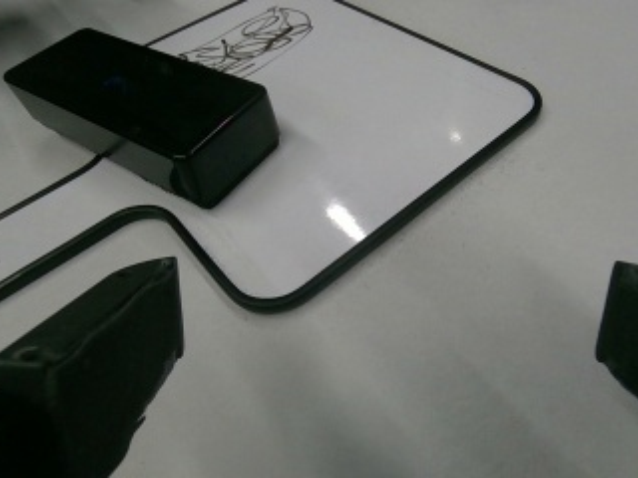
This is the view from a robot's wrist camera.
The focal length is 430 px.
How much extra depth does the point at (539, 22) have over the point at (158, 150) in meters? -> 0.069
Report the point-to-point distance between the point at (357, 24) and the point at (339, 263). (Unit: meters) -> 0.163
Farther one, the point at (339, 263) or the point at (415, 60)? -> point at (415, 60)
